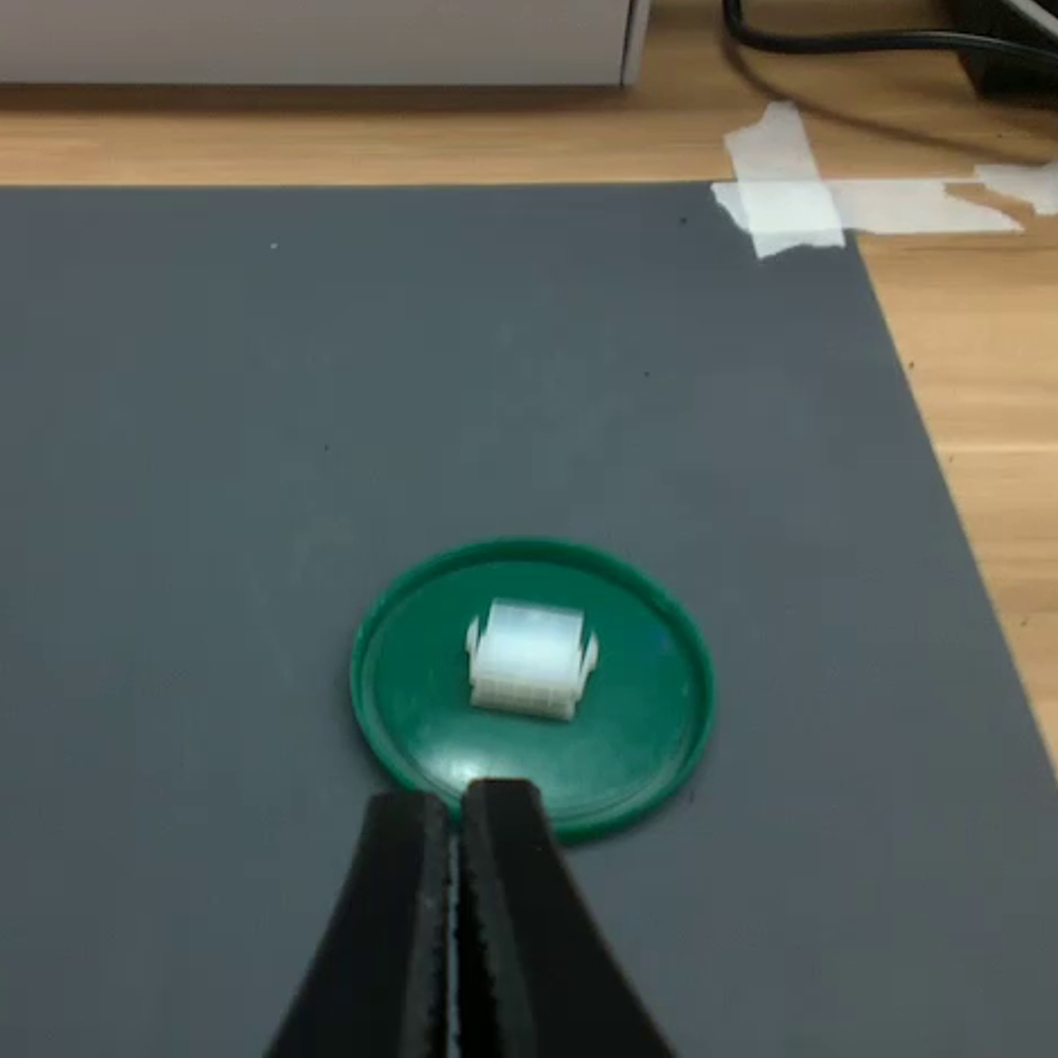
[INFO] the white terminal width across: 3.0 centimetres.
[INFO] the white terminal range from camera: 32.2 centimetres.
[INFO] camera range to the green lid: 32.4 centimetres.
